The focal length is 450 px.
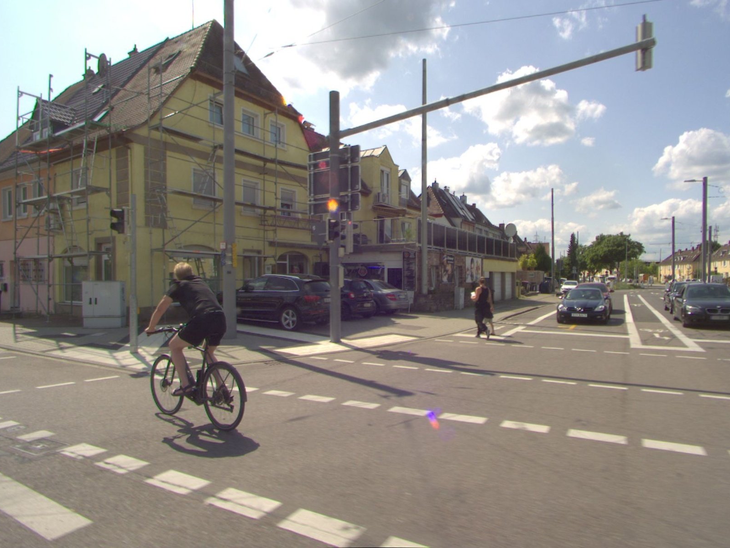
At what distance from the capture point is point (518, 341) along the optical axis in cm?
1214

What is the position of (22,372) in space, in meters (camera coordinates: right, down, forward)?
(-6.09, 1.69, 8.08)

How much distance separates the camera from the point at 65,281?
734 inches

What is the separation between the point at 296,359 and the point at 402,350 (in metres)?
2.59

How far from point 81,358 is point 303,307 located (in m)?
5.70

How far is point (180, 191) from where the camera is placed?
51.9 ft

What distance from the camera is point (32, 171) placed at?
20.0 meters

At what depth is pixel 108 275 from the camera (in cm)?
1698

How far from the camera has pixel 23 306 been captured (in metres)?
20.4

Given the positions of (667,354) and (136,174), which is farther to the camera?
(136,174)

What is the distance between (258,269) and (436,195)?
3139 cm

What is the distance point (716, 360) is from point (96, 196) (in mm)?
19444

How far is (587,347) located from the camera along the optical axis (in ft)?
36.0

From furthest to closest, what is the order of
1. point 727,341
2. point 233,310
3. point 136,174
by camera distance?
point 136,174, point 727,341, point 233,310

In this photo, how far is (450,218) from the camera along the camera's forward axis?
4513 cm

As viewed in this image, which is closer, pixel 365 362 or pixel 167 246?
pixel 365 362

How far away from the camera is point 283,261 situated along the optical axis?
83.6 ft

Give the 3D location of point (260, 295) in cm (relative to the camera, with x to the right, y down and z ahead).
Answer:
(-329, 64, 1418)

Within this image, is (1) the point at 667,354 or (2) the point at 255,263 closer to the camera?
(1) the point at 667,354

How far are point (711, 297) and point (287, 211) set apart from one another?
17.7 metres

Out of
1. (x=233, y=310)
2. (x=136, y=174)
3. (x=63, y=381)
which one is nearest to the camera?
(x=233, y=310)

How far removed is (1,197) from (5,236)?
1.87 m

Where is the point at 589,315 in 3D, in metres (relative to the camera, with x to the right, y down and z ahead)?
(8.16, 1.44, 16.04)
